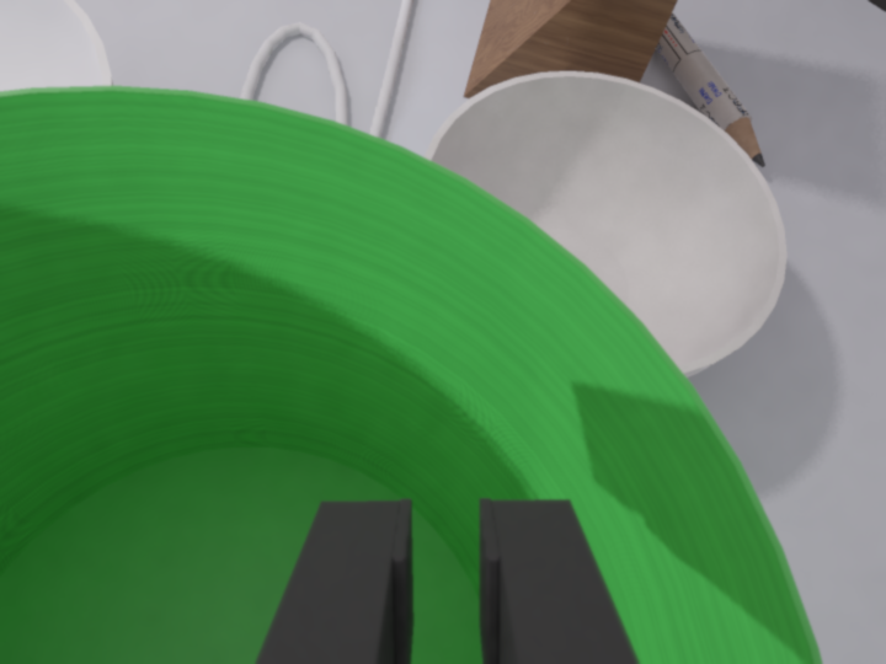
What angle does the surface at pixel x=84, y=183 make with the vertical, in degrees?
2°
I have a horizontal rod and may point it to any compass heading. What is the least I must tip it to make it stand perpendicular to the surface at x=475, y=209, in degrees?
2°
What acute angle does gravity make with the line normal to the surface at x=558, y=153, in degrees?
54°
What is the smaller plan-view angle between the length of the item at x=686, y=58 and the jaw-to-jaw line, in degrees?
68°
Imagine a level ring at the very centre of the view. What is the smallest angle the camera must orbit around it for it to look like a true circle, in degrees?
28°
